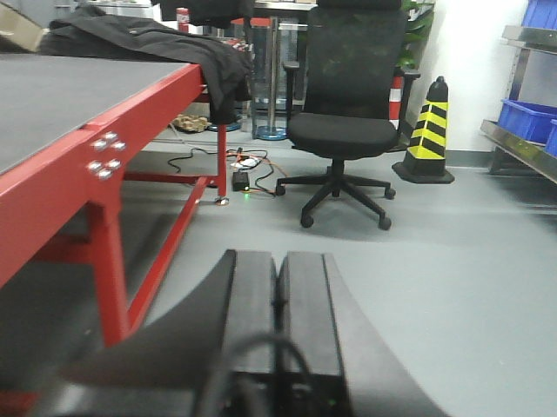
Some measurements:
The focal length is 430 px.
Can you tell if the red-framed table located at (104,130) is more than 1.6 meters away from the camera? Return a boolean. False
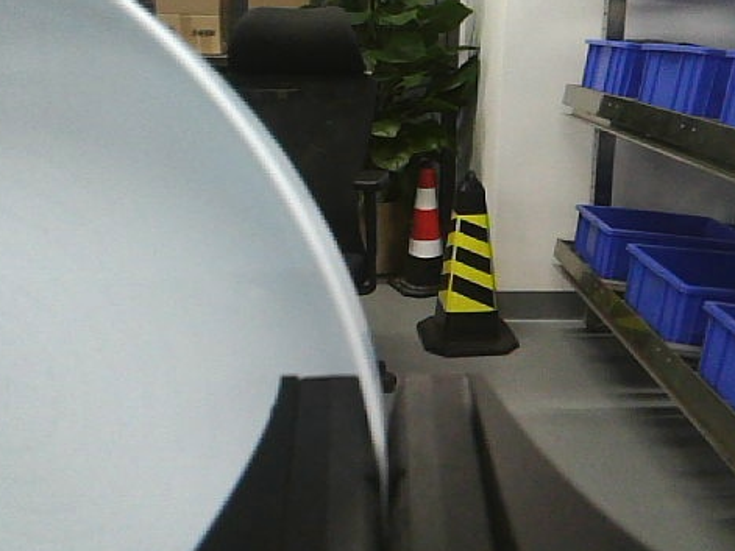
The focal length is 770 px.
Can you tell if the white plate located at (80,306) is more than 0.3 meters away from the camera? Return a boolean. False
